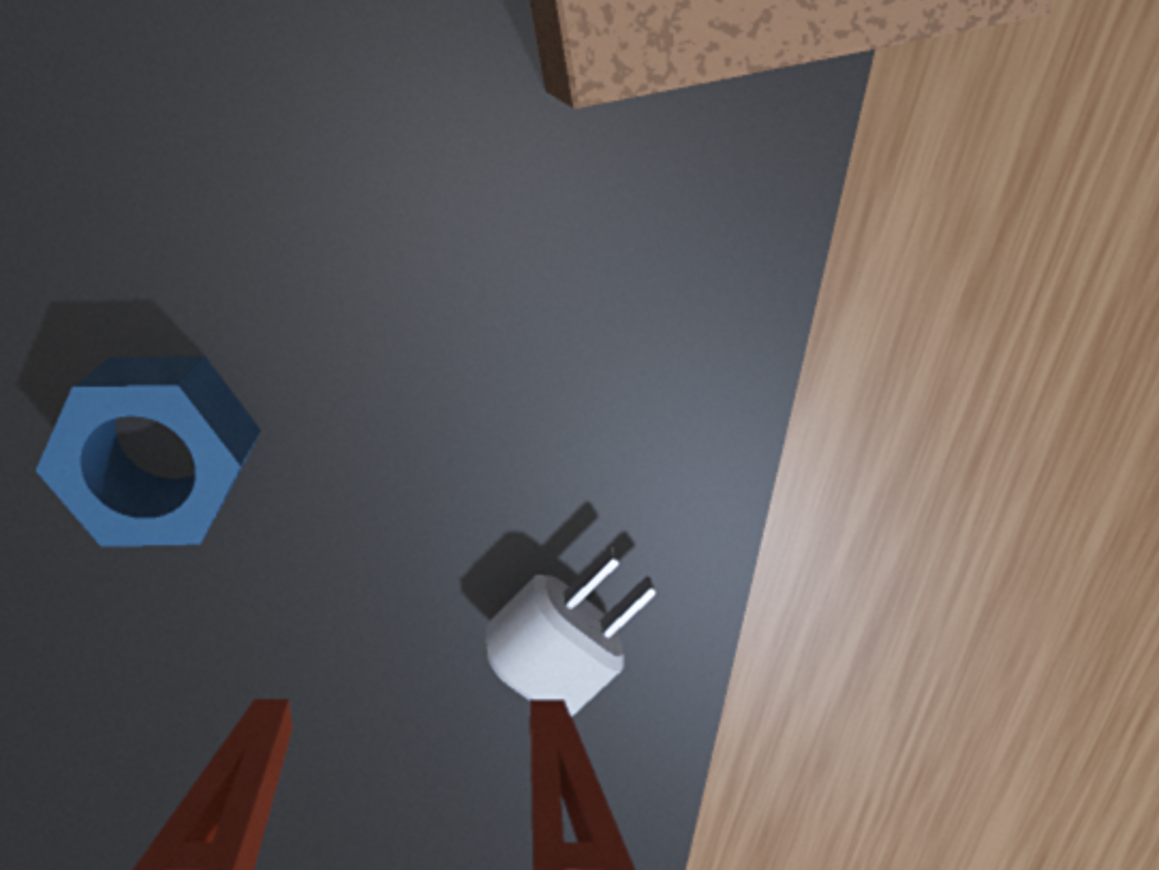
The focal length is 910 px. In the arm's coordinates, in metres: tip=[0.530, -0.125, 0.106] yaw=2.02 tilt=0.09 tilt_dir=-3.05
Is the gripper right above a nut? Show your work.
Nut: at (118, 482)
Going straight down, the gripper lands at: (448, 363)
Offset right in the picture ≈ -0.077 m
Offset up in the picture ≈ -0.026 m
Picture right, in the arm's axes = (cos(yaw), sin(yaw)) = (cos(2.02), sin(2.02)) = (-0.434, 0.901)
Picture up, in the arm's axes = (-sin(yaw), cos(yaw)) = (-0.901, -0.434)
Move = offset right × picture right + offset up × picture up = -0.077 × (-0.434, 0.901) + (-0.026) × (-0.901, -0.434) = (0.057, -0.058) m
New position = tip + move = (0.530, -0.125) + (0.057, -0.058) = (0.587, -0.183) m
Distance to move = √(0.057² + (-0.058)²) = 0.081 m
Lined up (within 0.02 m)? 0.081 ≥ 0.02, so no
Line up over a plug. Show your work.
Plug: at (561, 635)
Going straight down, the gripper lands at: (448, 363)
Offset right in the picture ≈ 0.026 m
Offset up in the picture ≈ -0.060 m
Picture right, in the arm's axes = (cos(yaw), sin(yaw)) = (cos(2.02), sin(2.02)) = (-0.434, 0.901)
Picture up, in the arm's axes = (-sin(yaw), cos(yaw)) = (-0.901, -0.434)
Move = offset right × picture right + offset up × picture up = 0.026 × (-0.434, 0.901) + (-0.060) × (-0.901, -0.434) = (0.043, 0.049) m
New position = tip + move = (0.530, -0.125) + (0.043, 0.049) = (0.573, -0.076) m
Distance to move = √(0.043² + 0.049²) = 0.065 m
Lined up before moving (within 0.02 m)? 0.065 ≥ 0.02, so no
